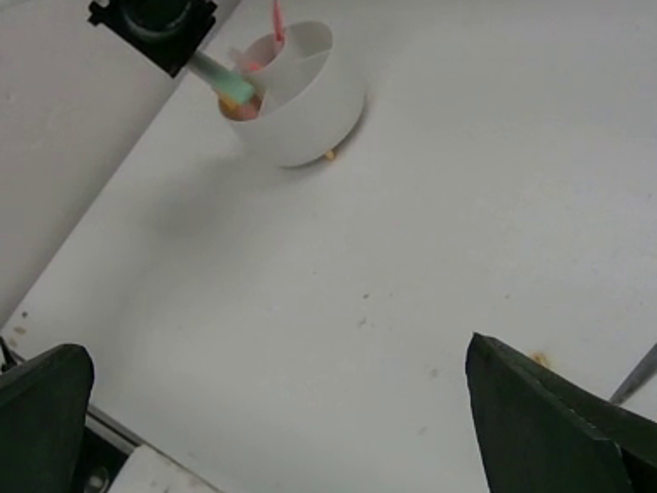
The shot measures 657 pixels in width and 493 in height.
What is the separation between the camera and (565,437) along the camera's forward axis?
9.4cm

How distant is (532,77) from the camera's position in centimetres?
65.9

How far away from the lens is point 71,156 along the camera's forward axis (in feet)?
3.15

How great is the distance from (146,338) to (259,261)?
0.15 metres

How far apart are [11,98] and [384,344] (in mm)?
633

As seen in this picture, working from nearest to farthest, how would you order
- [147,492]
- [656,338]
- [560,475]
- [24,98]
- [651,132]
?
[560,475] → [656,338] → [651,132] → [147,492] → [24,98]

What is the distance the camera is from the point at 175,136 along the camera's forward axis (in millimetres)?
951

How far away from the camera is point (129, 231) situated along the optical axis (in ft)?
2.85

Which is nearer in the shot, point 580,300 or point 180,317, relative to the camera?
point 580,300

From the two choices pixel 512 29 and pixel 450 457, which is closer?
pixel 450 457

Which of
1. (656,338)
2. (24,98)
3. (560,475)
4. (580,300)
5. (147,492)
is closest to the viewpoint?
(560,475)

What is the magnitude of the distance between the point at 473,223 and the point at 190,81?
0.59m

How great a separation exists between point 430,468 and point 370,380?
9.3cm

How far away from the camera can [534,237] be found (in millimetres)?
551

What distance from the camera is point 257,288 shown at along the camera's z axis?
0.68m

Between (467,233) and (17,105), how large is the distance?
25.29 inches

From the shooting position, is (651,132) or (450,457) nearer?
(450,457)

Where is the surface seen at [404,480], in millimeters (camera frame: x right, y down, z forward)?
(55, 169, 485)

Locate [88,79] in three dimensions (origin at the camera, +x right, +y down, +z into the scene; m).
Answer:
(-0.346, -0.239, 0.962)

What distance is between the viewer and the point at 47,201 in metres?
0.94

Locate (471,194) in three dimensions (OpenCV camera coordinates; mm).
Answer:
(127, -46, 612)

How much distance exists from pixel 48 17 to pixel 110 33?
92 mm

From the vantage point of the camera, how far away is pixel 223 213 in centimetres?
78.4
